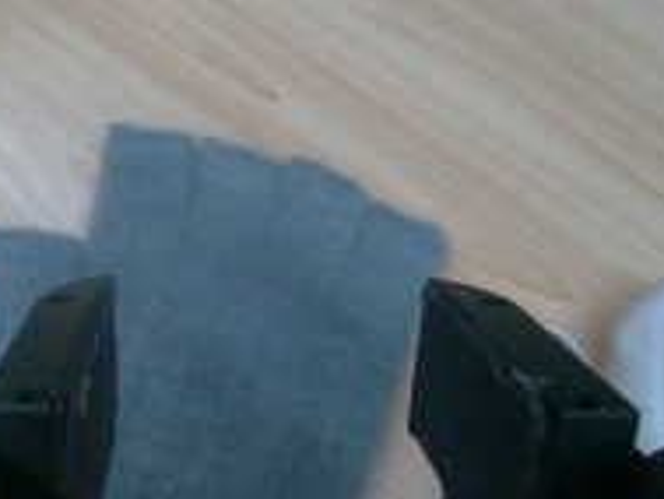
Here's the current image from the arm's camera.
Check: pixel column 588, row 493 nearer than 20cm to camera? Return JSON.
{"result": true}
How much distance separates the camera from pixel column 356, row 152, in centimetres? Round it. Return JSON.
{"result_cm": 22}
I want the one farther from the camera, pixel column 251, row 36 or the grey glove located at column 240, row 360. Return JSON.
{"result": "pixel column 251, row 36"}
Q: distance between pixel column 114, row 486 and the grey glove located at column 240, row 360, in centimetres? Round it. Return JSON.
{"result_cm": 4}
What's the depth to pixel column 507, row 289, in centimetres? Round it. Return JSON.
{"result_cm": 21}
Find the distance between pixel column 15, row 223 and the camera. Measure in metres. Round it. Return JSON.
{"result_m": 0.19}
